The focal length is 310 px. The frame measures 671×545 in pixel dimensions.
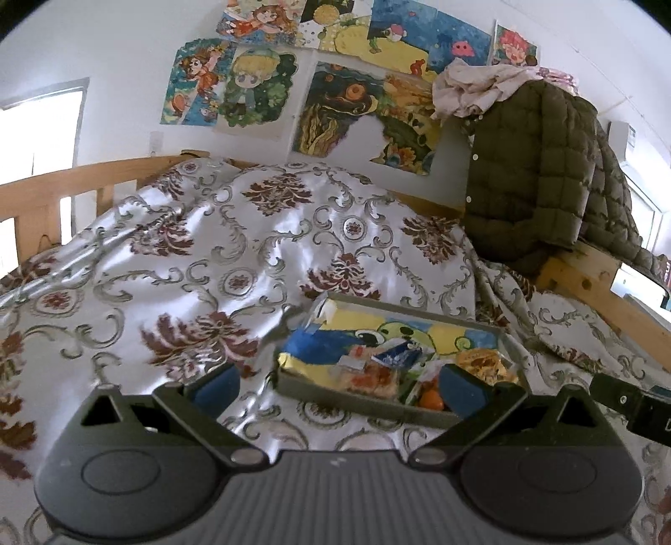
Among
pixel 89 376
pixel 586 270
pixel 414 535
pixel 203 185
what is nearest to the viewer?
pixel 414 535

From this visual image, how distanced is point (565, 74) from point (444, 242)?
0.884m

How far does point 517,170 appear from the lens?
2.388 ft

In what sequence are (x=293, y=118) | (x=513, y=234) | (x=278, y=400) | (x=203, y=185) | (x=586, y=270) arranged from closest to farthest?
(x=278, y=400) < (x=586, y=270) < (x=513, y=234) < (x=203, y=185) < (x=293, y=118)

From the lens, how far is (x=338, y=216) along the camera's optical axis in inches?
27.61

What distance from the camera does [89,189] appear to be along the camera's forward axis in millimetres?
457

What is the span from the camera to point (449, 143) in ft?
3.497

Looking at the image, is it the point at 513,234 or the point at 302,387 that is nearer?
the point at 302,387

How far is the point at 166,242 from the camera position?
512 mm

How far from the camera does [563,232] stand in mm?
602

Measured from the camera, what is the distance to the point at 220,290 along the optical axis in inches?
19.33

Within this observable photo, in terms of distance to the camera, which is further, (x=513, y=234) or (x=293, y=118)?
(x=293, y=118)

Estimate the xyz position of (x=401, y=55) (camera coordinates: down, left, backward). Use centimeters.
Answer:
(-88.8, -23.2, -90.7)

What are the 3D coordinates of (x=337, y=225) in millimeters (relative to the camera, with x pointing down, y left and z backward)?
(-146, 4, -687)

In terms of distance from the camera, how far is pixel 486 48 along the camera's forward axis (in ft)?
2.917

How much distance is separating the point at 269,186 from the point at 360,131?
0.530m

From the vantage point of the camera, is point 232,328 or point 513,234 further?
point 513,234

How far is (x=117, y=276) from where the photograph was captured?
35.8 centimetres

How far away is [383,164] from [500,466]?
1171mm

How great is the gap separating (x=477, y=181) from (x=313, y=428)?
85.8 cm

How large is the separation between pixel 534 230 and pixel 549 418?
0.791 metres

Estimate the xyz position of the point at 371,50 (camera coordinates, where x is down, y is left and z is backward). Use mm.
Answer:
(-891, -118, -897)

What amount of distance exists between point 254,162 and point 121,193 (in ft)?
1.839
